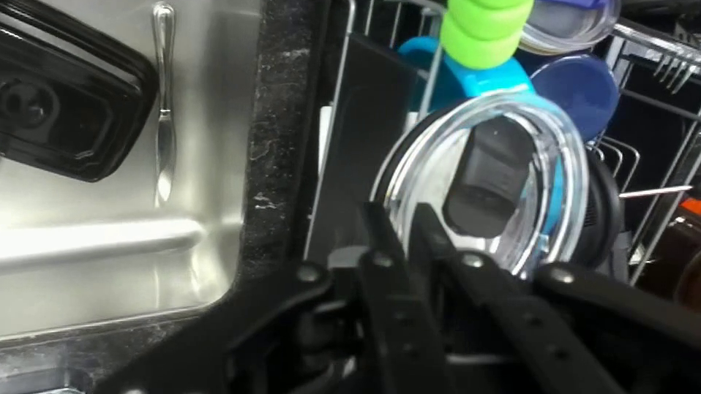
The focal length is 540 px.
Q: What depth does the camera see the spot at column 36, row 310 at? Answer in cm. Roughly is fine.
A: About 53 centimetres
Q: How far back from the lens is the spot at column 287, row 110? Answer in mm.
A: About 461 millimetres
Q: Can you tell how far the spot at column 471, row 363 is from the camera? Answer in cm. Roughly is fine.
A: About 10 centimetres
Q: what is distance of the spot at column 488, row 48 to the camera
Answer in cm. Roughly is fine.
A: About 26 centimetres
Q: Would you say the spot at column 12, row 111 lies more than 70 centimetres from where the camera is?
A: No
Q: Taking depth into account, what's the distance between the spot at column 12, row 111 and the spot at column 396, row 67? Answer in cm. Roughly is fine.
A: About 35 centimetres
